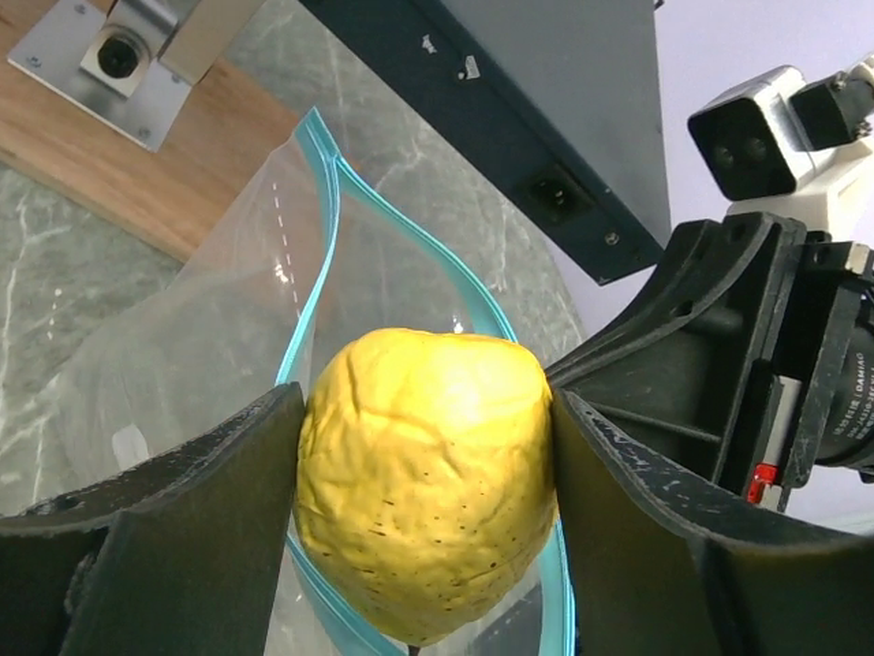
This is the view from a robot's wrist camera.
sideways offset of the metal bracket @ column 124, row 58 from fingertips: 218mm to the left.
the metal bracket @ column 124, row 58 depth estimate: 391mm.
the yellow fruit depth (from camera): 116mm.
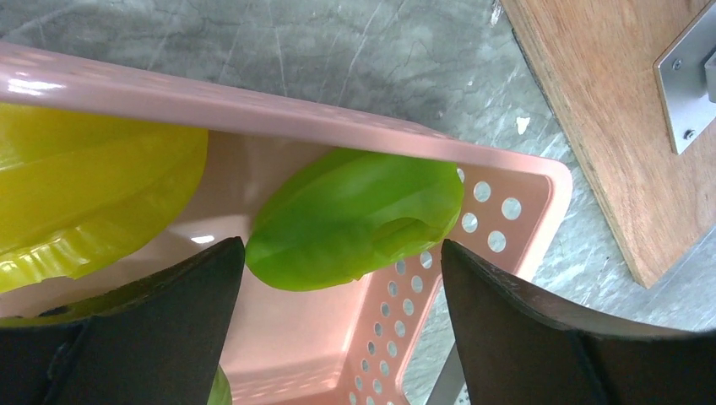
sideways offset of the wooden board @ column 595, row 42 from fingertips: 135mm to the right.
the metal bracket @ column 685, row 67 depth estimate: 234mm.
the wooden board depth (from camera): 197mm.
